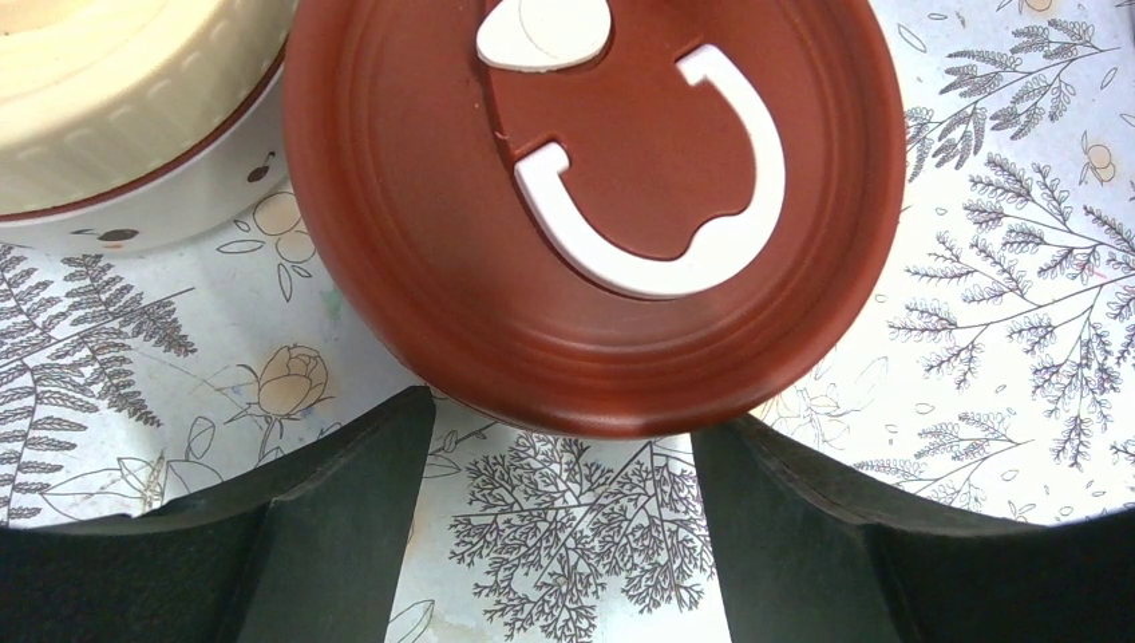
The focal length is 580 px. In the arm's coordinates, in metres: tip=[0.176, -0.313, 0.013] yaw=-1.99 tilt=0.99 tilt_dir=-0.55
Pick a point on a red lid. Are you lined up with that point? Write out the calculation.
Red lid: at (601, 228)
Where the gripper would land if it went straight down: (561, 400)
Offset right in the image ≈ -0.003 m
Offset up in the image ≈ 0.029 m
Image right, in the arm's axes = (cos(yaw), sin(yaw)) = (cos(-1.99), sin(-1.99)) = (-0.407, -0.913)
Image up, in the arm's axes = (-sin(yaw), cos(yaw)) = (0.913, -0.407)
Move = offset right * image right + offset up * image up = -0.003 * (-0.407, -0.913) + 0.029 * (0.913, -0.407) = (0.028, -0.009) m
Target = tip + move = (0.176, -0.313) + (0.028, -0.009) = (0.204, -0.322) m
Length of the move = sqrt(0.028^2 + (-0.009)^2) = 0.029 m
Lined up (within 0.02 m)? 0.029 >= 0.02, so no
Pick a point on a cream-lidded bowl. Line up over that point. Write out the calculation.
Cream-lidded bowl: at (143, 148)
Where the gripper would land if it went straight down: (561, 400)
Offset right in the image ≈ -0.080 m
Offset up in the image ≈ 0.043 m
Image right, in the arm's axes = (cos(yaw), sin(yaw)) = (cos(-1.99), sin(-1.99)) = (-0.407, -0.913)
Image up, in the arm's axes = (-sin(yaw), cos(yaw)) = (0.913, -0.407)
Move = offset right * image right + offset up * image up = -0.080 * (-0.407, -0.913) + 0.043 * (0.913, -0.407) = (0.072, 0.056) m
Target = tip + move = (0.176, -0.313) + (0.072, 0.056) = (0.248, -0.257) m
Length of the move = sqrt(0.072^2 + 0.056^2) = 0.091 m
Already lined up (within 0.02 m)? 0.091 >= 0.02, so no
